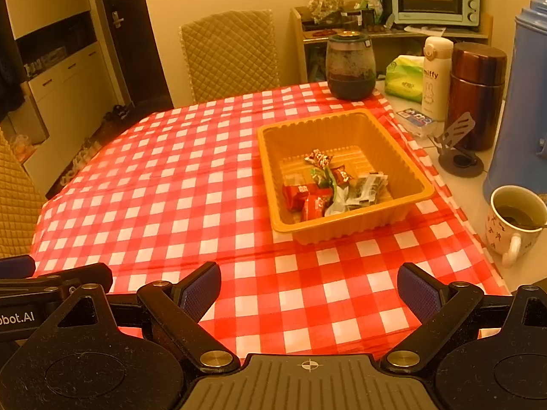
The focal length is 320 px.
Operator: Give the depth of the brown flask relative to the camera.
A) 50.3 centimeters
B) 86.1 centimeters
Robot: A
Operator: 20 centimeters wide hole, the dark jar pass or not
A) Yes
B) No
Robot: A
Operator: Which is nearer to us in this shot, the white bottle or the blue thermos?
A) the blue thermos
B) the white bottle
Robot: A
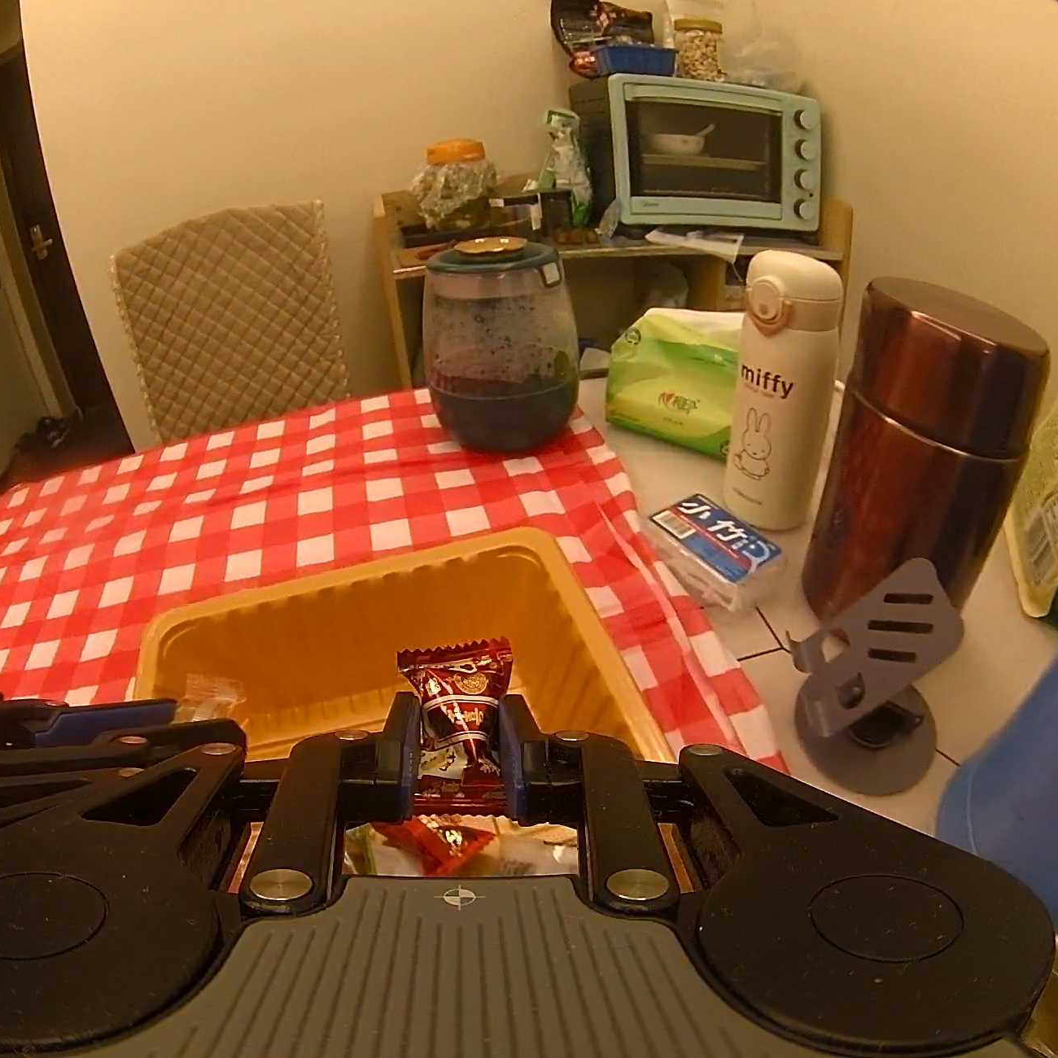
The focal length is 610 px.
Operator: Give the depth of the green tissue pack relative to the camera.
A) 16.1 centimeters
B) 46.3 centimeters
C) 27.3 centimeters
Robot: B
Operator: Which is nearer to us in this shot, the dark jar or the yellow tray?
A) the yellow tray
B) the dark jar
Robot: A
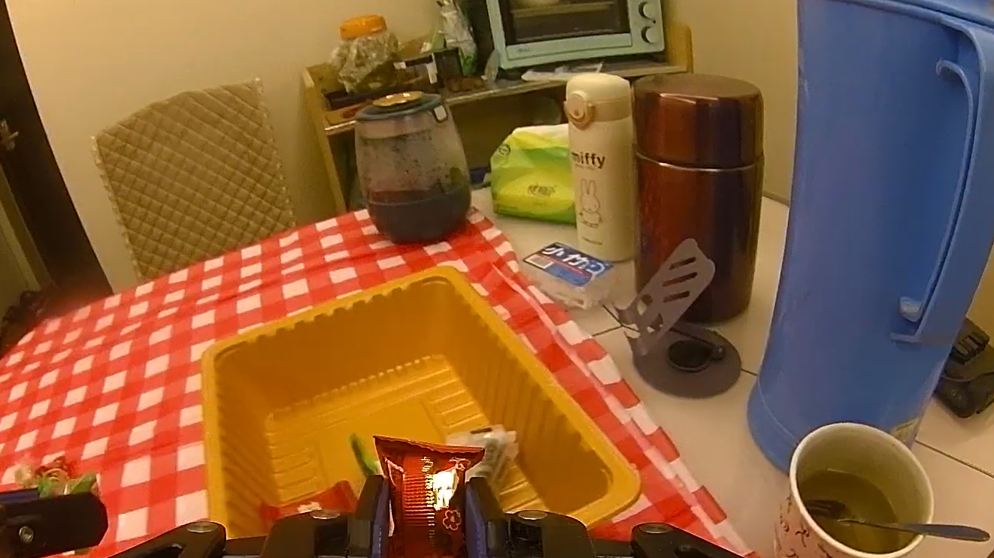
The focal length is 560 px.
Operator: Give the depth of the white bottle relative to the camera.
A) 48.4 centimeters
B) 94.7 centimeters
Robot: A
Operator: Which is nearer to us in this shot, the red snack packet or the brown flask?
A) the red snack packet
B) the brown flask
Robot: A
